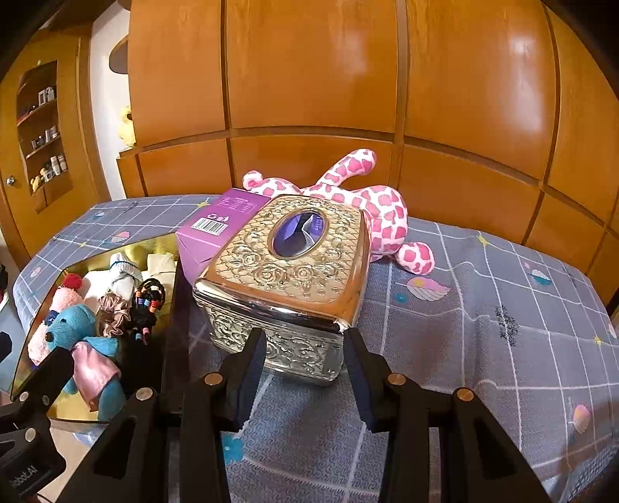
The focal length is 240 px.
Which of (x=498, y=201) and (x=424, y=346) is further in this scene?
(x=498, y=201)

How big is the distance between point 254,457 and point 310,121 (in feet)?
1.71

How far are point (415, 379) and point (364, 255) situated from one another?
5.04 inches

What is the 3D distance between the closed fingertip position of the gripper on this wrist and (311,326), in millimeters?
9

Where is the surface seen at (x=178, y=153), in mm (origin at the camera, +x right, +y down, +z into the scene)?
(-342, -318, 524)

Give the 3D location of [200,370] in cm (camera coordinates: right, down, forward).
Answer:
(-9.9, 9.6, 19.8)

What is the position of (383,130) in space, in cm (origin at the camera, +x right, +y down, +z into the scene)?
(15.2, -26.7, 38.2)

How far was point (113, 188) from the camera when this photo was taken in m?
1.37

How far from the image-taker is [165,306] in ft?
0.76

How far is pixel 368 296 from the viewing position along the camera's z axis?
0.904ft

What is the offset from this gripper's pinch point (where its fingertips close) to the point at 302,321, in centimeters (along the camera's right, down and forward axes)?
(-0.2, -0.6, 0.8)

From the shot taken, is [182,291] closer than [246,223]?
No

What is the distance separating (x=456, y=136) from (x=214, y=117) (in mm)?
525

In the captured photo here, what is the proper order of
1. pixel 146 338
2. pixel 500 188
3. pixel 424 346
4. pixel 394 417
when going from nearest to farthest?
pixel 394 417
pixel 146 338
pixel 424 346
pixel 500 188

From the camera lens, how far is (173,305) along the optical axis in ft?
0.66

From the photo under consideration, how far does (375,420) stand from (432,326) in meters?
0.22

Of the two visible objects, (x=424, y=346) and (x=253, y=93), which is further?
(x=253, y=93)

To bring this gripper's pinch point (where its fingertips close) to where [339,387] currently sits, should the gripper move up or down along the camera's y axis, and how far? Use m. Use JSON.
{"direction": "down", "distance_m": 0.065}

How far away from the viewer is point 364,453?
0.14 m

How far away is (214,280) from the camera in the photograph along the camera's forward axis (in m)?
0.15

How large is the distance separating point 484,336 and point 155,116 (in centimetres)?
85.0

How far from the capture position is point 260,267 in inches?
6.21

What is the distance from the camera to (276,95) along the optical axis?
1.270 ft

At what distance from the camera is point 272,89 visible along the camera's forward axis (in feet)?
1.25

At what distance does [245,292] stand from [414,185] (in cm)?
43.3

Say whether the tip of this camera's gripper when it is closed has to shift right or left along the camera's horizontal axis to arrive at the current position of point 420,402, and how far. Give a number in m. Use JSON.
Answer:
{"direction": "right", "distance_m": 0.036}

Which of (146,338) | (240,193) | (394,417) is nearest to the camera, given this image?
(394,417)
